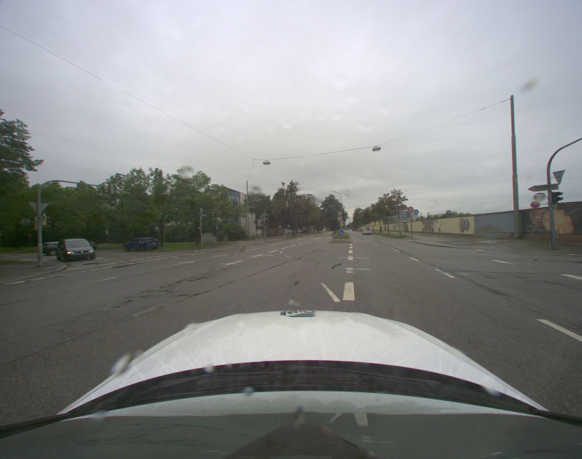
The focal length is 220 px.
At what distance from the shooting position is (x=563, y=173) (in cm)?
1144

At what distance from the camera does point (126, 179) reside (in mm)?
27025

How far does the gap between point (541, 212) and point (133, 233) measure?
61.9 m

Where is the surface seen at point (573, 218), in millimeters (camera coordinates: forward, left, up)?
(13372, -17093, 566)

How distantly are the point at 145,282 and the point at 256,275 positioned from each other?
3861 mm

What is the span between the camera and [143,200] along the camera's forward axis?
29.7 metres

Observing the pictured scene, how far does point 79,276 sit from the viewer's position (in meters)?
9.78

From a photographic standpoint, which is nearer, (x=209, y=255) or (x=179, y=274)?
(x=179, y=274)

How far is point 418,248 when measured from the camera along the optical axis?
1538 centimetres

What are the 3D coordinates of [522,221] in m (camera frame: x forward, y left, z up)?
(17.11, -17.89, 0.50)

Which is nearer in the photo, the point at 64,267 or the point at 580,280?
the point at 580,280

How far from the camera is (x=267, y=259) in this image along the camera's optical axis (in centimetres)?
1181

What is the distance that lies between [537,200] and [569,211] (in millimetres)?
3121

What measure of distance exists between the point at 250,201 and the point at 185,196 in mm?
20321

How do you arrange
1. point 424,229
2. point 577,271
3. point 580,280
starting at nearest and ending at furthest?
point 580,280
point 577,271
point 424,229

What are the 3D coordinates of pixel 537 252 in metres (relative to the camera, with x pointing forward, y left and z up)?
(11.61, -12.95, -1.27)

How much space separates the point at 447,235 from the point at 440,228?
4.76 metres

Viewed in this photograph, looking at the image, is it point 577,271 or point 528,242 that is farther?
point 528,242

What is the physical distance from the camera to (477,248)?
14277 millimetres

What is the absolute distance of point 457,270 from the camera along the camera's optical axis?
24.5 feet

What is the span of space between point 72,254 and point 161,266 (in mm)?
11988

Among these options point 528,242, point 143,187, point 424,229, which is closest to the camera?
point 528,242

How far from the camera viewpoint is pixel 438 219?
32592mm
